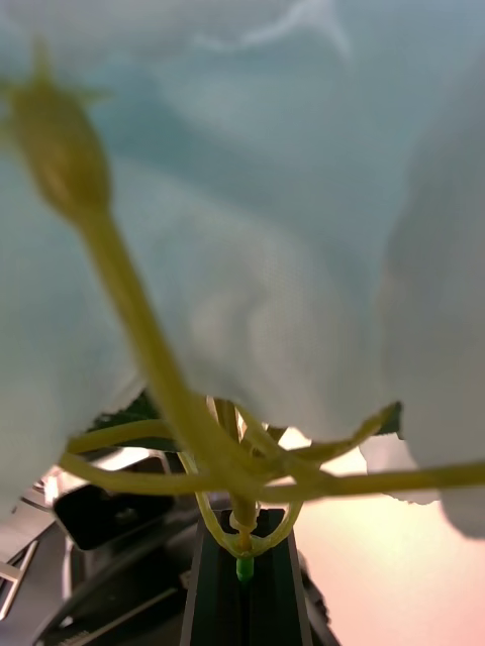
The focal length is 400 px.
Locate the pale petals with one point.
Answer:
[263,202]

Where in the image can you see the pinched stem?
(243, 566)

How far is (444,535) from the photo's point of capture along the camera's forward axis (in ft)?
1.20
